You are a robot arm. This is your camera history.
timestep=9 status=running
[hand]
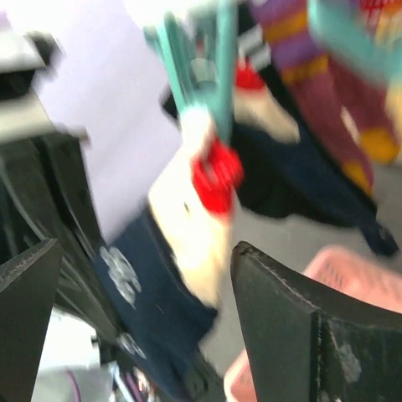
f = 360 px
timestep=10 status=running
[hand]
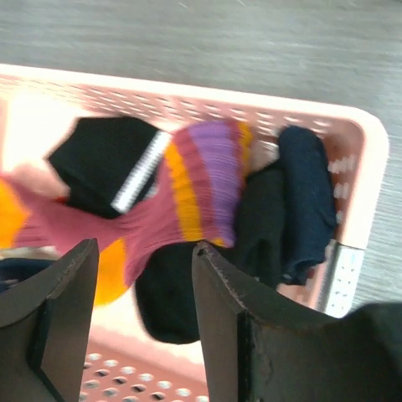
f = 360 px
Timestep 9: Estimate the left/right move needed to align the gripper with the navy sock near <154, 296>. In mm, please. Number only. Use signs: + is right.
+5
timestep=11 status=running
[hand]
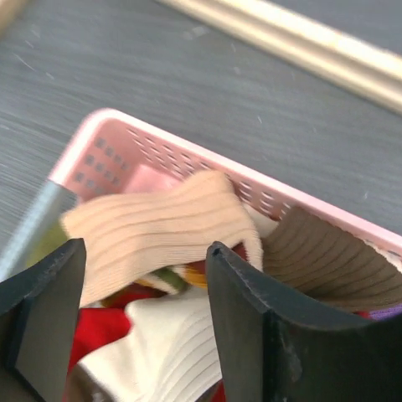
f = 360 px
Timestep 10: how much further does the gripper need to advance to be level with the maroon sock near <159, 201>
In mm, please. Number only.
55
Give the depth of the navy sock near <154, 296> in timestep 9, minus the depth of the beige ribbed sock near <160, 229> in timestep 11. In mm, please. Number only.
-39
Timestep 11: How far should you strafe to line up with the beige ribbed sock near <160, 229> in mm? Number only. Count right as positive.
+10
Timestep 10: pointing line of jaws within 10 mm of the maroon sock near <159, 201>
no
